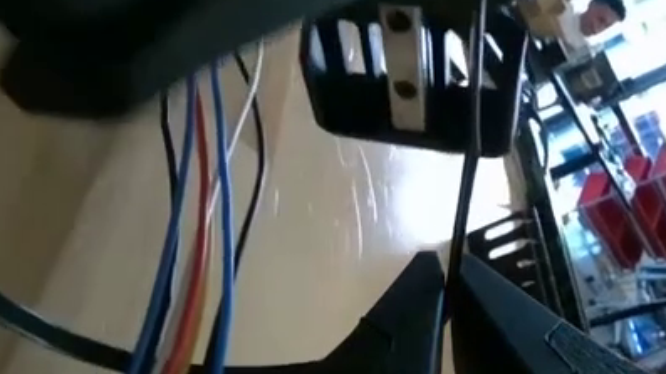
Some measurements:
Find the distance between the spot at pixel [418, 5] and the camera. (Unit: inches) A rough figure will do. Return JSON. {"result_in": 5}
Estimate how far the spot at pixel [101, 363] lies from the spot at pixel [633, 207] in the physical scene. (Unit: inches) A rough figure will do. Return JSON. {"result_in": 139}
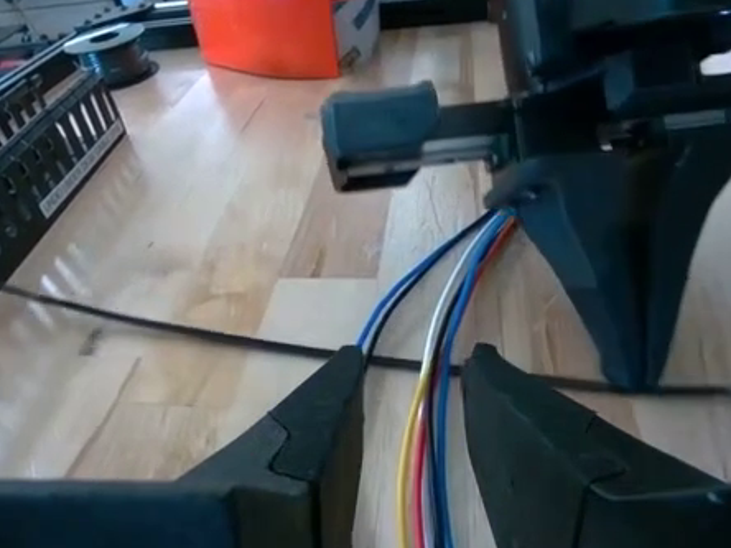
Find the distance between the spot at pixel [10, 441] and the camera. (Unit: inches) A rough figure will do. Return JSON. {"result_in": 7}
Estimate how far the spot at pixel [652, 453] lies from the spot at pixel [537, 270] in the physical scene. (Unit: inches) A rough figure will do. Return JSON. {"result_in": 6}
